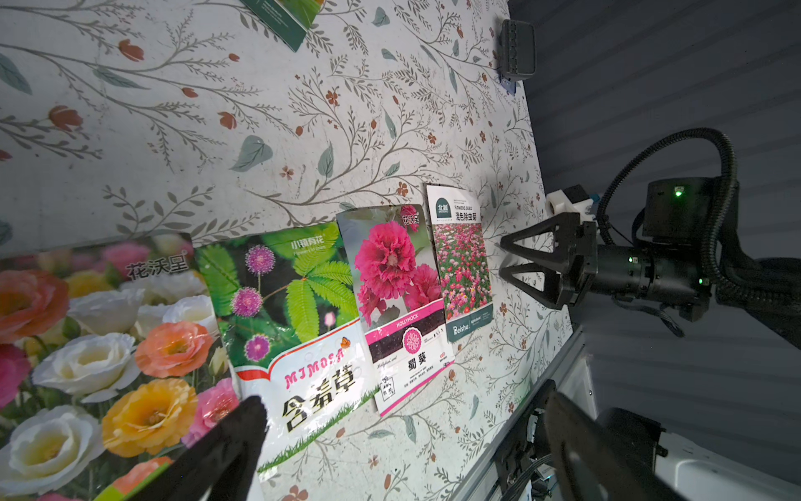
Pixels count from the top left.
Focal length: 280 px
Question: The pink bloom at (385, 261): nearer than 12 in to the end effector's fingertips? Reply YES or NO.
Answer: YES

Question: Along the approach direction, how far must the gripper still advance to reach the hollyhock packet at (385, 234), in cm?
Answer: 19.6

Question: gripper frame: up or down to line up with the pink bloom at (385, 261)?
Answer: down

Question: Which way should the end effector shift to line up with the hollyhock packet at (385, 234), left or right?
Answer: left

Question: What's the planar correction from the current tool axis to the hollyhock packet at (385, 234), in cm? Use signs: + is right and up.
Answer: [-1.5, -2.5]

